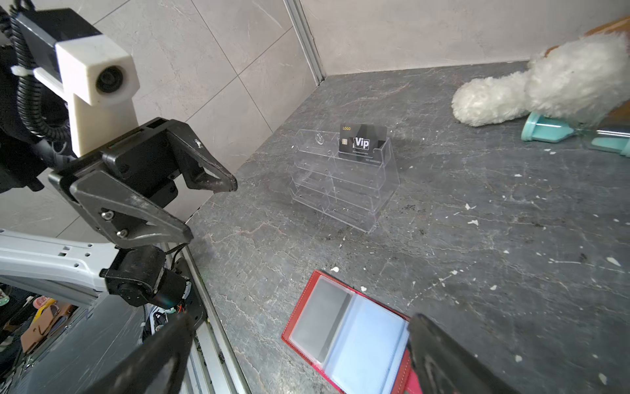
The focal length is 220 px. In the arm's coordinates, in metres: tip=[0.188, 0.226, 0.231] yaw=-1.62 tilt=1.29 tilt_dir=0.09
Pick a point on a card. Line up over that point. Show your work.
Card: at (362, 137)
Spot straight below the gripper: (389, 389)
Gap right in the image: about 0.054 m, ignoring height (the point only appears left of the landing spot because of the viewpoint)
Gap up in the image: about 0.279 m
Image right, in the arm's axes = (cos(yaw), sin(yaw)) = (cos(-1.62), sin(-1.62)) = (-0.049, -0.999)
Image up, in the arm's axes = (-sin(yaw), cos(yaw)) = (0.999, -0.049)
Move = gap right * image right + gap up * image up = 0.054 * (-0.049, -0.999) + 0.279 * (0.999, -0.049) = (0.276, -0.068) m
Goal = tip + move = (0.188, 0.226) + (0.276, -0.068) = (0.464, 0.158) m
Length of the move = sqrt(0.276^2 + (-0.068)^2) = 0.284 m
Lined up to begin with (within 0.02 m)? 0.284 >= 0.02, so no
